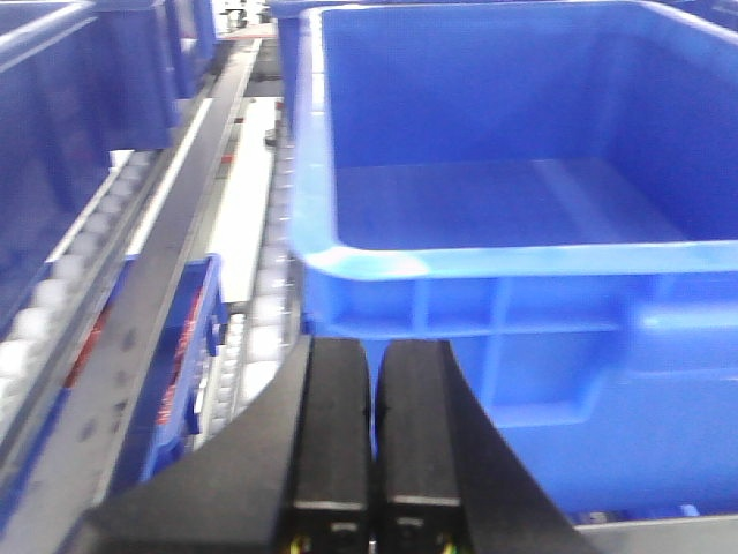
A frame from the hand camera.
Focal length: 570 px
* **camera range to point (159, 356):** 387 mm
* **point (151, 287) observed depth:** 447 mm
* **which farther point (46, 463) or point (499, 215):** point (499, 215)
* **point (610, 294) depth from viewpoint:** 194 mm
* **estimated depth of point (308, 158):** 252 mm
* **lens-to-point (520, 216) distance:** 515 mm
